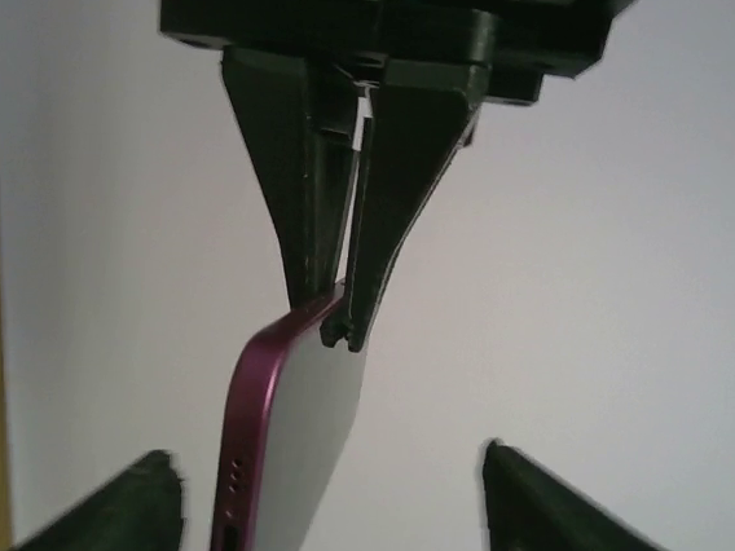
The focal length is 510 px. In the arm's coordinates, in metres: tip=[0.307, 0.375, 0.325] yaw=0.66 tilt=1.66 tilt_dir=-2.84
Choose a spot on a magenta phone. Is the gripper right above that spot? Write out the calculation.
Magenta phone: pixel (294, 388)
Going straight down, the gripper lands at: (278, 480)
Error right in the image ~ -0.014 m (measured parallel to the ground, though from here the point appears right of the landing spot)
Error up in the image ~ -0.010 m (measured parallel to the ground, though from here the point appears above the landing spot)
Image right, in the arm's axes = (cos(yaw), sin(yaw)) = (cos(0.66), sin(0.66)) = (0.790, 0.613)
Image up, in the arm's axes = (-sin(yaw), cos(yaw)) = (-0.613, 0.790)
Move = error right * image right + error up * image up = -0.014 * (0.790, 0.613) + (-0.010) * (-0.613, 0.790) = (-0.005, -0.016) m
New position = tip + move = (0.307, 0.375) + (-0.005, -0.016) = (0.302, 0.359) m
Distance to move = sqrt((-0.005)**2 + (-0.016)**2) = 0.017 m
Lined up (within 0.02 m)? 0.017 < 0.02, so yes
